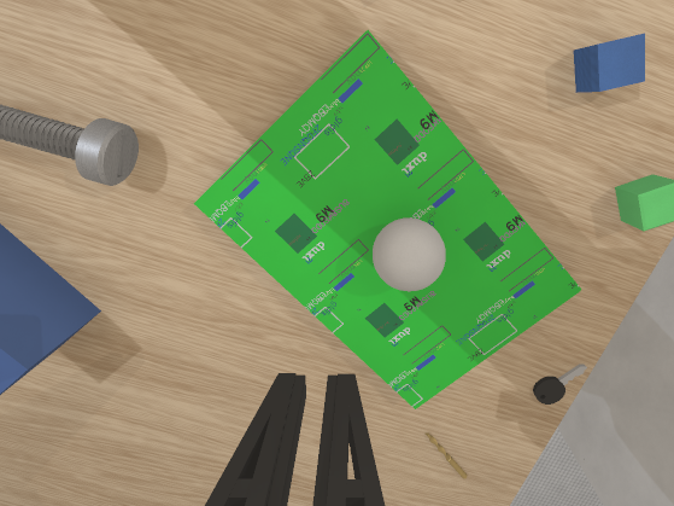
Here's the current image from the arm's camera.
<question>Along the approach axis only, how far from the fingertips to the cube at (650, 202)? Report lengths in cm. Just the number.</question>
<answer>14</answer>
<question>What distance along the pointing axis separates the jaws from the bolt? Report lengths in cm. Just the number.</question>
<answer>14</answer>
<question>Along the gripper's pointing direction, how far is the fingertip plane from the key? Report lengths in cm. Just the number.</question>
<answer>16</answer>
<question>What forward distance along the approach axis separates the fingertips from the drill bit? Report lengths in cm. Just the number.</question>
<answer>15</answer>
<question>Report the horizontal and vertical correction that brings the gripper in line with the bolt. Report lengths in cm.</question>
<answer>left by 13 / up by 4</answer>
